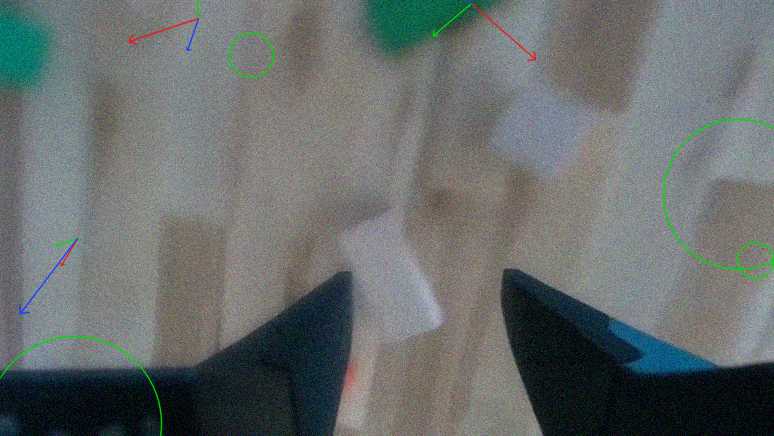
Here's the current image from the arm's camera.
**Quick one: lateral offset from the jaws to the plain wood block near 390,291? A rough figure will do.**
13 millimetres left.

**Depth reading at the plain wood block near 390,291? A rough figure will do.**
193 millimetres.

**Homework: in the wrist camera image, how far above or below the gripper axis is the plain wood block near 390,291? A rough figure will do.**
45 millimetres down.

